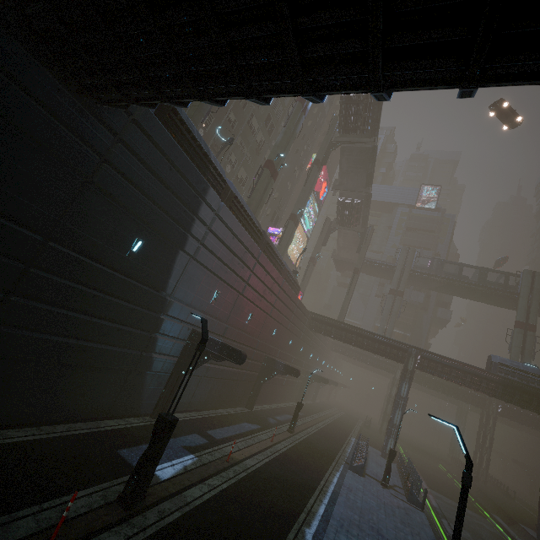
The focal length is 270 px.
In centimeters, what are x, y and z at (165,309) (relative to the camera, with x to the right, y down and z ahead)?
(-522, 197, 1352)

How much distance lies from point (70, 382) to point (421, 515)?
843 inches

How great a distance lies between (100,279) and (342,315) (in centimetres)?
3545

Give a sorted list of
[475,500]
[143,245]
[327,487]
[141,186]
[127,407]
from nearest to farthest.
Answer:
[141,186] → [143,245] → [127,407] → [327,487] → [475,500]

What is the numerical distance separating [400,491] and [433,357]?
48.2 ft

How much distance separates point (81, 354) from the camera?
33.5 ft

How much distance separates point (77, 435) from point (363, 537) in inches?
488

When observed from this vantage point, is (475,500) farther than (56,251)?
Yes

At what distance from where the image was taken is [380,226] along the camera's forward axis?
68.4 meters

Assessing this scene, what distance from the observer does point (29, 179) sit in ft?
25.7

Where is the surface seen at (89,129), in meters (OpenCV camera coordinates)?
(-5.78, -4.51, 8.66)

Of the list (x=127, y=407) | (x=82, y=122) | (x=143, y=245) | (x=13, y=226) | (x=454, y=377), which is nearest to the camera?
(x=13, y=226)

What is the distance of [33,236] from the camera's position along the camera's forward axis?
318 inches

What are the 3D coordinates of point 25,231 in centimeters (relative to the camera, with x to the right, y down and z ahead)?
(-716, -113, 792)

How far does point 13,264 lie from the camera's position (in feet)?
25.6

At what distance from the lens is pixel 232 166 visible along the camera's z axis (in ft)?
106

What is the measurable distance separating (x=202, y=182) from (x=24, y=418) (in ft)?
37.6

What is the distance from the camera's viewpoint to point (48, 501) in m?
6.84

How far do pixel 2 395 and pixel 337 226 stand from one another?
44878 mm

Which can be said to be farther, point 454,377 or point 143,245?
point 454,377

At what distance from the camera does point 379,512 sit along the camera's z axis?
1463cm

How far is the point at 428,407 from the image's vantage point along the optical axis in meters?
75.3

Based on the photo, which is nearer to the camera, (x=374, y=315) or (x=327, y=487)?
(x=327, y=487)
